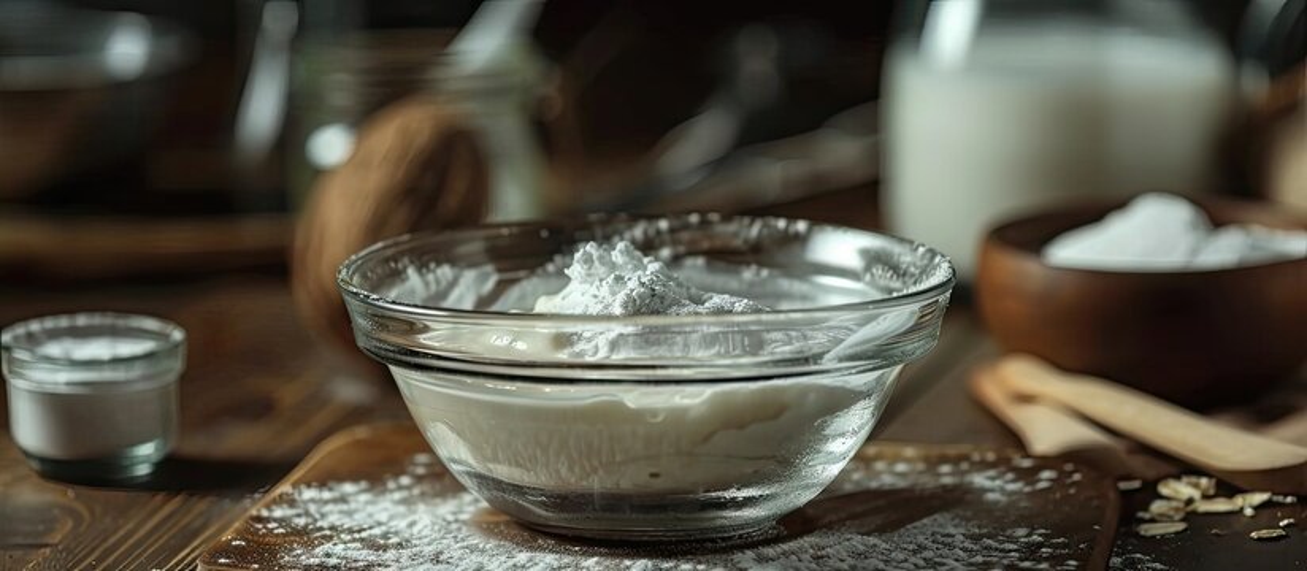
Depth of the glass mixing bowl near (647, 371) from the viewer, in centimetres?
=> The camera is 77.0 cm from the glass mixing bowl near (647, 371).
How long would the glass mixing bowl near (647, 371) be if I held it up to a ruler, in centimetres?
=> Approximately 15.6 cm.
